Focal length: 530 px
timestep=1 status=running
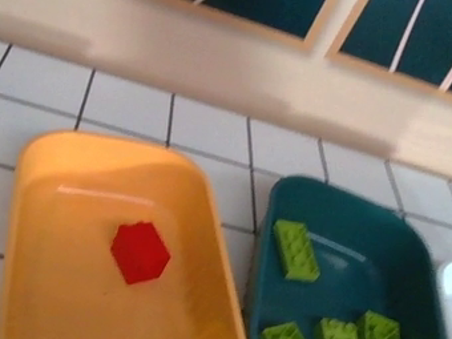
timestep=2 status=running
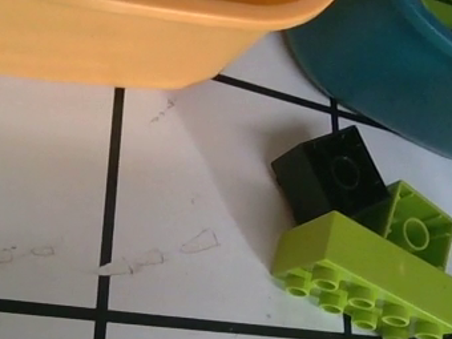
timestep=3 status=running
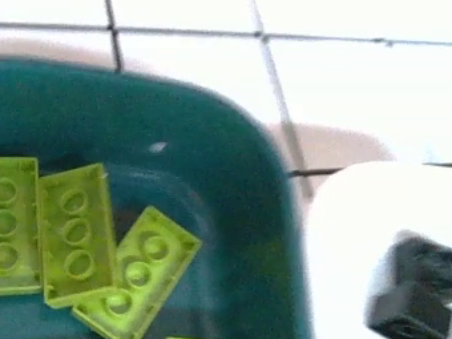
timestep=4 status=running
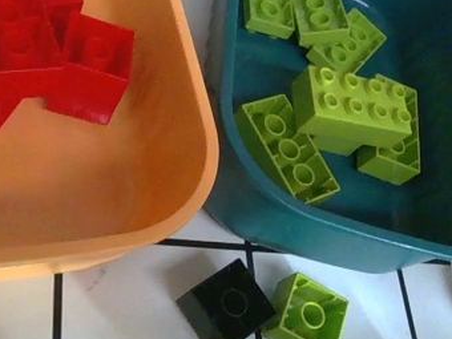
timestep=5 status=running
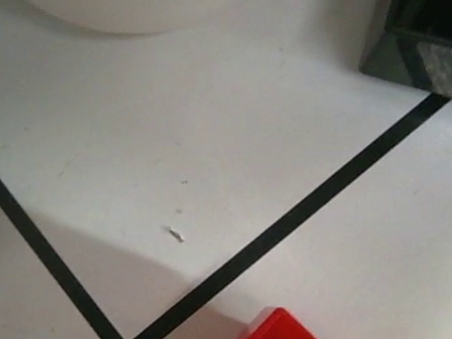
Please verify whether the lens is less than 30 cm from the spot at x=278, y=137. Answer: Yes.
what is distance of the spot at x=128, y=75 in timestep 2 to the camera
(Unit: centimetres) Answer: Approx. 17 cm.
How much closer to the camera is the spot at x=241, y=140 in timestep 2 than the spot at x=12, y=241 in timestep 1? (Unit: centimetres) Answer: 12 cm.
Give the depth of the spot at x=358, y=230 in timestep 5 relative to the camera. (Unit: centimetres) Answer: Approx. 11 cm.
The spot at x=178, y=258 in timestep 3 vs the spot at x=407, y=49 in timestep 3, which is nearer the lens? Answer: The spot at x=178, y=258 in timestep 3.
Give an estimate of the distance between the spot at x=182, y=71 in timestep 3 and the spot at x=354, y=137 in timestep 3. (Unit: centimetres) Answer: Approx. 12 cm.
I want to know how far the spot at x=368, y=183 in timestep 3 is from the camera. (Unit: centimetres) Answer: Approx. 25 cm.
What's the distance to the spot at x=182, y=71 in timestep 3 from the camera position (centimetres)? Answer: Approx. 32 cm.
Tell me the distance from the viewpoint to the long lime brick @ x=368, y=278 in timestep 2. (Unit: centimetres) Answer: Approx. 18 cm.
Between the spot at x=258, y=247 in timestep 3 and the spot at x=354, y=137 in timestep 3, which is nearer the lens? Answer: The spot at x=258, y=247 in timestep 3.
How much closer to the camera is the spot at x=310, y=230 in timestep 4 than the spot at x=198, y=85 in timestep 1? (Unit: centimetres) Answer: 42 cm.
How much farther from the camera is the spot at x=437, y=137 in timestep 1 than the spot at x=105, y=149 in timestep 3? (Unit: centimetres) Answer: 47 cm.
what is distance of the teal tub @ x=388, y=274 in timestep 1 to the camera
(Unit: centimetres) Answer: Approx. 54 cm.
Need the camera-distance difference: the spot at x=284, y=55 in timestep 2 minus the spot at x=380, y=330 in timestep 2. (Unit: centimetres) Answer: Approx. 3 cm.
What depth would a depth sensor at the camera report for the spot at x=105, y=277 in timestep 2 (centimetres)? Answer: Approx. 17 cm.
